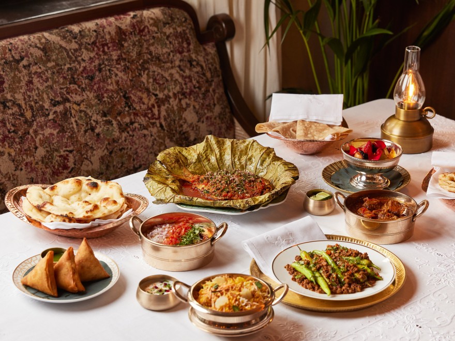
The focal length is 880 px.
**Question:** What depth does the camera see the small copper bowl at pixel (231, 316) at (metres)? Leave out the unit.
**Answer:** 1.60

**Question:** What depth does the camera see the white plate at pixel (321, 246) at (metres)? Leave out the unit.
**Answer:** 1.89

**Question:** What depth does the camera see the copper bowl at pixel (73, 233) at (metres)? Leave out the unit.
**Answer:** 1.92

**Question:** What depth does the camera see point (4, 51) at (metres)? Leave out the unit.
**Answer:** 2.62

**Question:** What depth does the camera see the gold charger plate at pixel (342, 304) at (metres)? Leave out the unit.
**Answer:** 1.73

